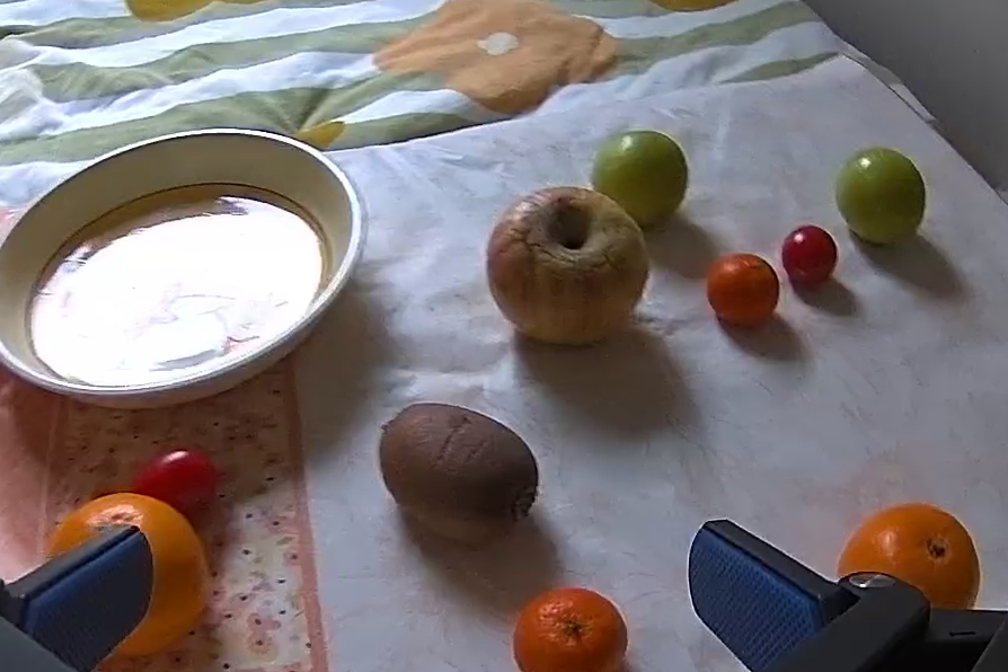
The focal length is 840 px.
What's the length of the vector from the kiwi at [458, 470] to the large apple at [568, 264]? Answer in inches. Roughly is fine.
4
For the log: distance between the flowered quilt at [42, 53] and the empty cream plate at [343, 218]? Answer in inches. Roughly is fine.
32
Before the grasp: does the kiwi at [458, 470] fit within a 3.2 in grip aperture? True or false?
True
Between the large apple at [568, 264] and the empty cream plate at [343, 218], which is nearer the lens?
large apple
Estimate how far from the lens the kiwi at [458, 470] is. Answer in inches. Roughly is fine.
12
